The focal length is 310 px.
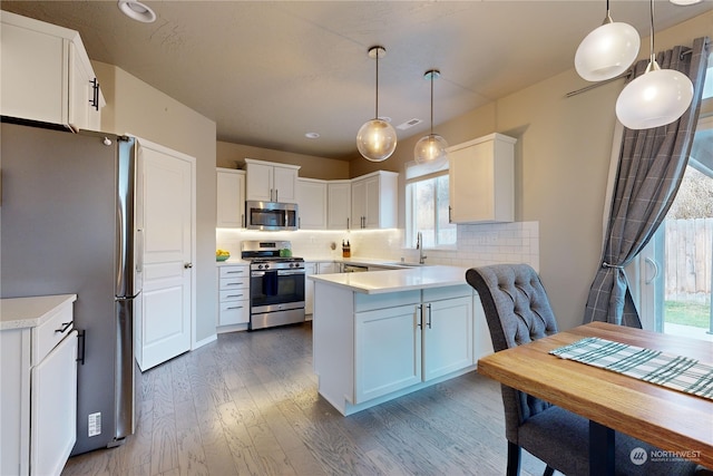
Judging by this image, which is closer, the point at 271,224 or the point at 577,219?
the point at 577,219

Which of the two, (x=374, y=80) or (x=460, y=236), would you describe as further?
(x=460, y=236)

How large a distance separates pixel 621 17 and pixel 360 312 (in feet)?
8.70

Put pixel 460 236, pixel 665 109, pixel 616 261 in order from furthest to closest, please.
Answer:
pixel 460 236
pixel 616 261
pixel 665 109

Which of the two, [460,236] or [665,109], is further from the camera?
[460,236]

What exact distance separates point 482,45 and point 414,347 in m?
2.33

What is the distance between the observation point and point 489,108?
337 centimetres

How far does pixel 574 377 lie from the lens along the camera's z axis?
0.93 m

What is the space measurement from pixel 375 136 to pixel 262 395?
85.1 inches

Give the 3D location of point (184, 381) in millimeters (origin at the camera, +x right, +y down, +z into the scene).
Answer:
(-1493, 1246, 2689)

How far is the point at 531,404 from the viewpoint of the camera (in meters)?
1.28

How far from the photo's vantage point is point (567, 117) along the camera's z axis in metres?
2.71

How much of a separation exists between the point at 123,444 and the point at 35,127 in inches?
72.8

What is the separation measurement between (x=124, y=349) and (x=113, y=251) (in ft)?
1.89

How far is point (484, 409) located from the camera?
2.24 metres

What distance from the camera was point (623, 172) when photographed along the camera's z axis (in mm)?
2289

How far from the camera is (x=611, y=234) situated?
7.71ft

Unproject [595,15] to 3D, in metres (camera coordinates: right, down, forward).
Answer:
(1.54, -1.44, 2.00)

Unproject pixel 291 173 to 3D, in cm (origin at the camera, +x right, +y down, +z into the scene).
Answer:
(-101, -101, 483)

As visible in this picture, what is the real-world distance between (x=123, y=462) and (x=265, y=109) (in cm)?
327

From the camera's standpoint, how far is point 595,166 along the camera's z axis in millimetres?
2531

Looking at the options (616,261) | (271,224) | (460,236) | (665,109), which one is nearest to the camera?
(665,109)

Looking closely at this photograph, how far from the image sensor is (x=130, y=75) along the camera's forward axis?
2.73m
